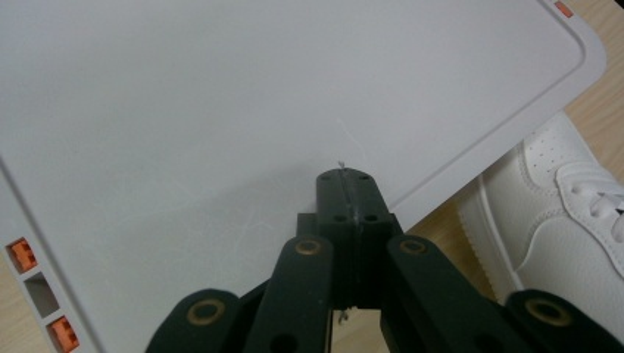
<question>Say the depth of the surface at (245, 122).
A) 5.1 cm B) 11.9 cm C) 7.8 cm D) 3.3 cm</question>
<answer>B) 11.9 cm</answer>
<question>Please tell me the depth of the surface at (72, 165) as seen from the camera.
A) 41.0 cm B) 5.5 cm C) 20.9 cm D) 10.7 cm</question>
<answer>D) 10.7 cm</answer>
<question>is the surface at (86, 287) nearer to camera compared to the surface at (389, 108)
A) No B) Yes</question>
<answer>B) Yes</answer>
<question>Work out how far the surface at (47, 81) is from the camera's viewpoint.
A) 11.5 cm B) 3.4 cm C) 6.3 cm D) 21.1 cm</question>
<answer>A) 11.5 cm</answer>
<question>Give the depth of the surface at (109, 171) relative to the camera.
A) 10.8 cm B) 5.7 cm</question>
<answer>A) 10.8 cm</answer>
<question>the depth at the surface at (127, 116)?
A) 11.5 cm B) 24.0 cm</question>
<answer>A) 11.5 cm</answer>
